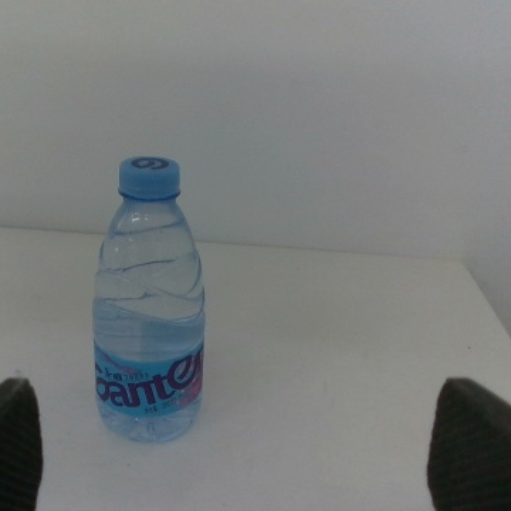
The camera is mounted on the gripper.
**How far to the side of the end effector does the bottle at (148,304) lie in cm? Round it.**
left by 4

**How far forward, along the gripper's axis, is the bottle at (148,304) from the tips of the jaws in cm? Round it.**
21

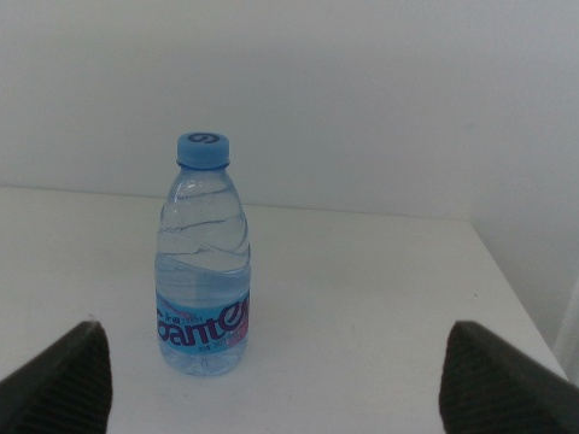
**How far to the side of the end effector does the bottle at (204,248) lie in cm? Round it.**
left by 3

**How far forward, along the gripper's axis, is the bottle at (204,248) from the tips of the jaws in cm? Round it.**
21

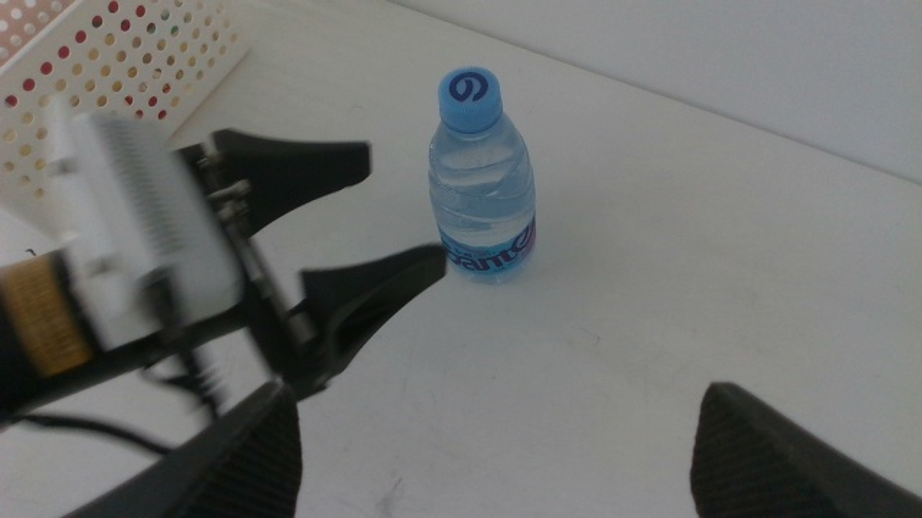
**How far forward, along the gripper's axis, is the bottle at (481,180) from the tips of the jaws in cm? Round it.**
23

